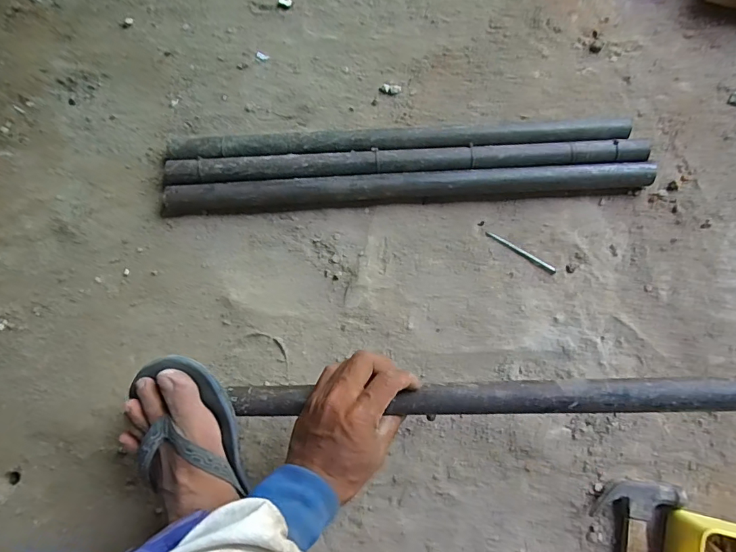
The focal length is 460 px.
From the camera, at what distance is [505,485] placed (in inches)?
20.04

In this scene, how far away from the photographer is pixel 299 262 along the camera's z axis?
0.568 meters

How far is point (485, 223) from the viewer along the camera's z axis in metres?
0.578

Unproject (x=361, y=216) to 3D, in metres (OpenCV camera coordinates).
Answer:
(-0.008, -0.075, 0.579)

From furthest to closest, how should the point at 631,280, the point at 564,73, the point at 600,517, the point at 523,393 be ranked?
the point at 564,73, the point at 631,280, the point at 600,517, the point at 523,393

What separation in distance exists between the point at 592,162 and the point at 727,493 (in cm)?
40.1

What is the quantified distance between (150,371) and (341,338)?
0.210 metres

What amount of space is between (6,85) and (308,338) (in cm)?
52.3

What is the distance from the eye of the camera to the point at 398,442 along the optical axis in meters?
0.520

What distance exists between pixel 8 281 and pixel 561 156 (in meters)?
0.698

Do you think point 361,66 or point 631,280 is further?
point 361,66

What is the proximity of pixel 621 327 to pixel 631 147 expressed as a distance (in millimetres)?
221

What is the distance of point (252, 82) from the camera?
619 mm

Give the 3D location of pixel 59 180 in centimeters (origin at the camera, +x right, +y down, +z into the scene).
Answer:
(-39.7, -12.3, 58.8)

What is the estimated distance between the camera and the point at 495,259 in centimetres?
56.7

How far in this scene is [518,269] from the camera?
566 mm

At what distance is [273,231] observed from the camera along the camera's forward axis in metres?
0.579

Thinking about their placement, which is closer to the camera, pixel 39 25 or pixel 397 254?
pixel 397 254

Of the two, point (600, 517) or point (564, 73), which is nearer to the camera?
point (600, 517)

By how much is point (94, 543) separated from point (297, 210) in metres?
0.447

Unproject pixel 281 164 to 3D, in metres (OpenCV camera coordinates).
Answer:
(-0.107, -0.138, 0.564)

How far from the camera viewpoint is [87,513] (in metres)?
0.518

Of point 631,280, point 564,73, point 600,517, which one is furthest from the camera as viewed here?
point 564,73
